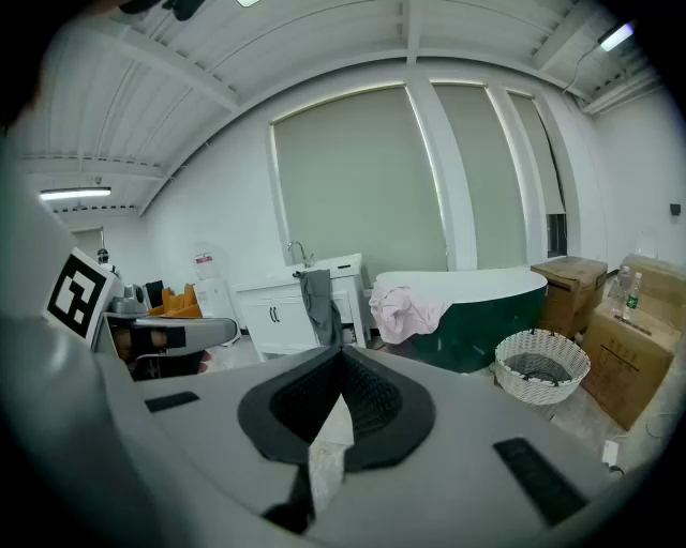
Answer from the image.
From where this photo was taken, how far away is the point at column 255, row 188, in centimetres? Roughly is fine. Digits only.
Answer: 145
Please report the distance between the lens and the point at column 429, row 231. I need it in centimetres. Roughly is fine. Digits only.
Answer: 139
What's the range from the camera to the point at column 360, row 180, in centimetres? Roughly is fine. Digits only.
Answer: 142
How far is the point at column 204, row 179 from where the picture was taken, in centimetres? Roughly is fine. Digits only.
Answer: 157
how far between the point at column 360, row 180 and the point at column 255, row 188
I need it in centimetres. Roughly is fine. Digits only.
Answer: 107
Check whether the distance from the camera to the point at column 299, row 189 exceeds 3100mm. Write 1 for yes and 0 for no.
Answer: 0
